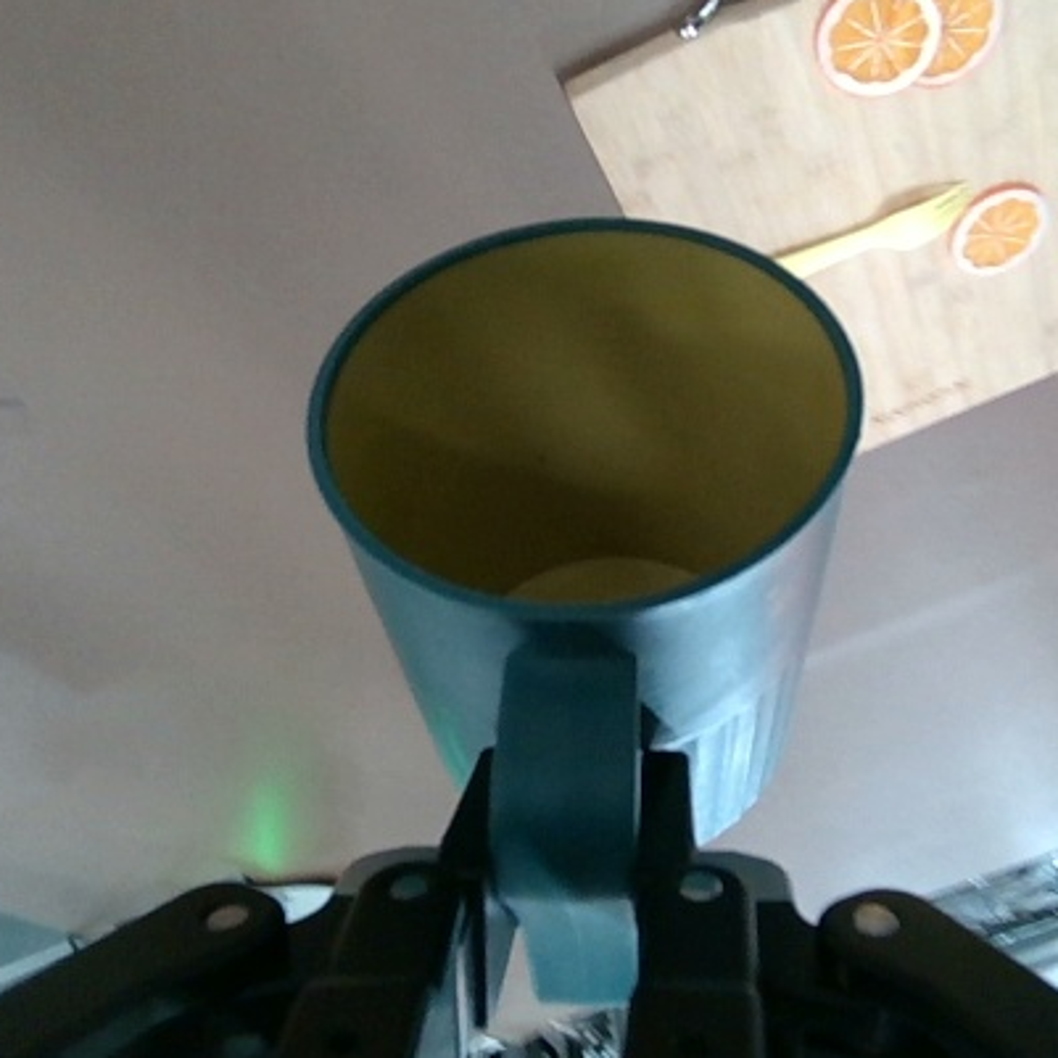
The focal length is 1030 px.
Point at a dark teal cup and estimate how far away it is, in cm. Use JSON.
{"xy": [584, 476], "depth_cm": 19.0}
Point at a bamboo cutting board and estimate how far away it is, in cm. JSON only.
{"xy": [1003, 317], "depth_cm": 63.6}
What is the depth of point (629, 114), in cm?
48.7
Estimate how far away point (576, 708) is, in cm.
11.8
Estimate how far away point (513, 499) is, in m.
0.189
